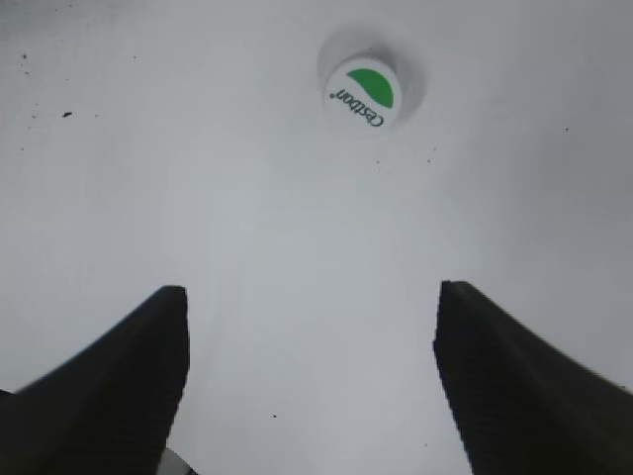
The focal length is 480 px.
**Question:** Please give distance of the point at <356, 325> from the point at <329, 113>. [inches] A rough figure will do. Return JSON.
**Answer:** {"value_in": 4}

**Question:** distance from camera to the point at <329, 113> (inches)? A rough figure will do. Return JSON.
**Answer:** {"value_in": 7}

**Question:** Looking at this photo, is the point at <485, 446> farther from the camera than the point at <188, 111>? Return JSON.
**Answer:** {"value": false}

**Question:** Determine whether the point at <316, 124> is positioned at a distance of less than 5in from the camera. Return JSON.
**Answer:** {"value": false}

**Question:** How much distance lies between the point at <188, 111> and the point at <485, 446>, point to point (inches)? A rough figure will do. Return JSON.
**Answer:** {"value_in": 7}

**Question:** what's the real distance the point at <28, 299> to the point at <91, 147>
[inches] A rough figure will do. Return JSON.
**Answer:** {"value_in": 4}

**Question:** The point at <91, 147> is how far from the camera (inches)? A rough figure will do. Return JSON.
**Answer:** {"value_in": 8}

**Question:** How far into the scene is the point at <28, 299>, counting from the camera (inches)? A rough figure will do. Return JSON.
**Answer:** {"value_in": 10}

